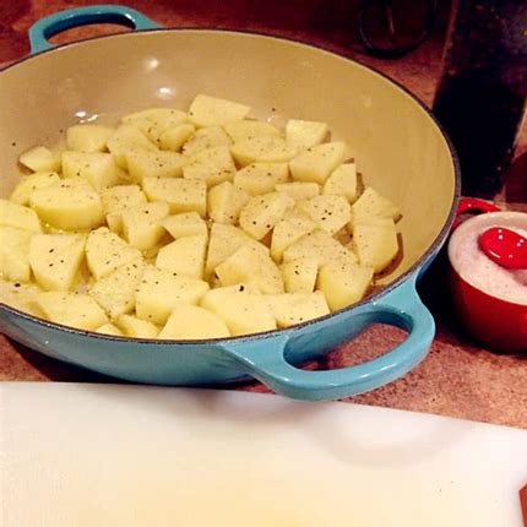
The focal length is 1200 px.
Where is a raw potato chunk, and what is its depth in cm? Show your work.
Pixel: (69, 205)
Endpoints: (31, 199), (103, 213)
Size in pixels = sqrt((103 - 31)^2 + (213 - 199)^2) = 73 px
True size: about 4.9 cm
Depth = focal length * true size / size in pixels = 1200 * 4.9 / 73 = 80.5 cm
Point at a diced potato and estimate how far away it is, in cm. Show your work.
Pixel: (240, 309)
Endpoints: (206, 294), (275, 325)
Size in pixels = sqrt((275 - 206)^2 + (325 - 294)^2) = 76 px
True size: about 4.5 cm
Depth = focal length * true size / size in pixels = 1200 * 4.5 / 76 = 71.1 cm
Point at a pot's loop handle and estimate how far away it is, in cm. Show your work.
Pixel: (352, 375)
Endpoints: (251, 375), (433, 324)
Size in pixels = sqrt((433 - 251)^2 + (375 - 324)^2) = 189 px
True size: about 10.2 cm
Depth = focal length * true size / size in pixels = 1200 * 10.2 / 189 = 64.8 cm
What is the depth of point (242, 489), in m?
0.69
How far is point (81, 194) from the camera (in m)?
0.80
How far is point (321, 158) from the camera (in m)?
0.85
